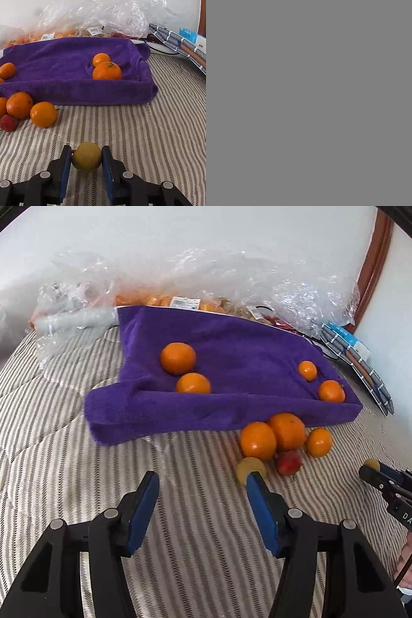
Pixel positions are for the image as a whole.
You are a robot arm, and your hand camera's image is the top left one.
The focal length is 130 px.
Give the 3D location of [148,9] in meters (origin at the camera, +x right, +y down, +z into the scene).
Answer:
(0.125, -0.245, 0.274)

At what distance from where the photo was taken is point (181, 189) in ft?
0.339

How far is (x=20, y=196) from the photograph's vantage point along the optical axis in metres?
0.053

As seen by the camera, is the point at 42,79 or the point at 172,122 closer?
the point at 172,122

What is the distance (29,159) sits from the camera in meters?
0.124

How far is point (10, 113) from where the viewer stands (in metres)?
0.150

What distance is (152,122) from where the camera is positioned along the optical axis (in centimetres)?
16.9

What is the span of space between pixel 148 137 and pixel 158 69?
192 mm

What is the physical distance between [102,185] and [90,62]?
0.724 feet

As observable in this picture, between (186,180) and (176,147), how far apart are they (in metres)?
0.045

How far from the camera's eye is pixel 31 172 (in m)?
0.112

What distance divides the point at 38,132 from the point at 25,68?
0.192 meters

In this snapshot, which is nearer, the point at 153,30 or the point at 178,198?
the point at 178,198

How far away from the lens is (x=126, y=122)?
0.169 m

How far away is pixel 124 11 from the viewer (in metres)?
0.340

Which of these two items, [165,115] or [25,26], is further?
[25,26]

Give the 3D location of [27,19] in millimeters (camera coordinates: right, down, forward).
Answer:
(-280, -339, 392)
